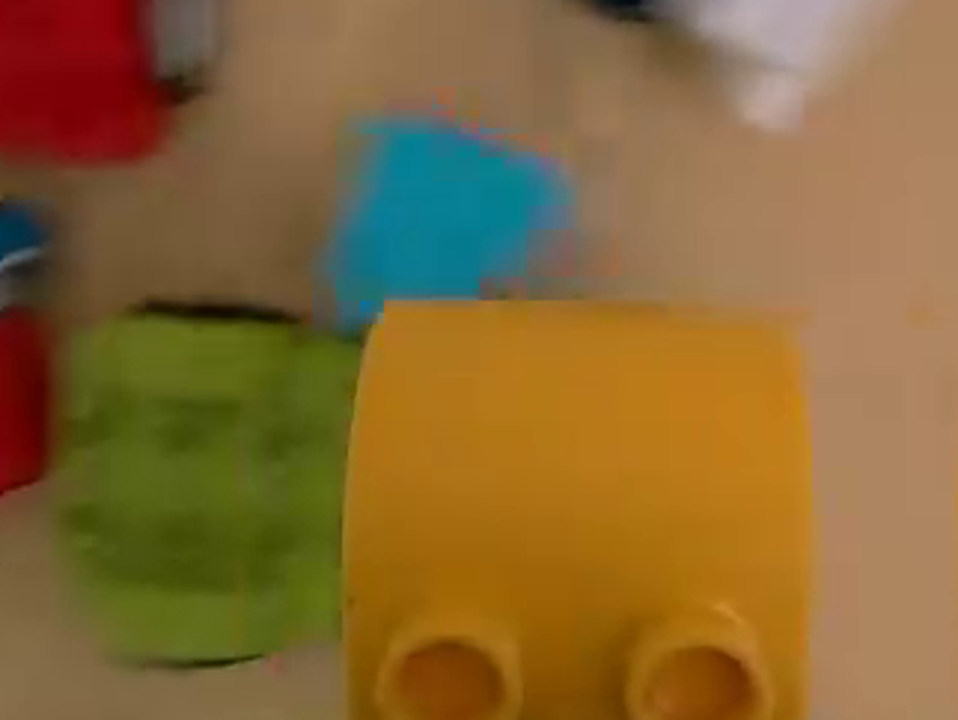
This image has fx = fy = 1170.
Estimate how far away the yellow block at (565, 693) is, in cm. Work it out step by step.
Physical size ≈ 3.2 cm
Opposite edges: (346, 693), (807, 693)
Size in the image = 807 - 346 = 461 px
Depth = focal length * physical size / size in the image = 1170 * 3.2 / 461 = 8.1 cm
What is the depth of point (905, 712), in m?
0.21
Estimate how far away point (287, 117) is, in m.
0.22
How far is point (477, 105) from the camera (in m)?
0.21
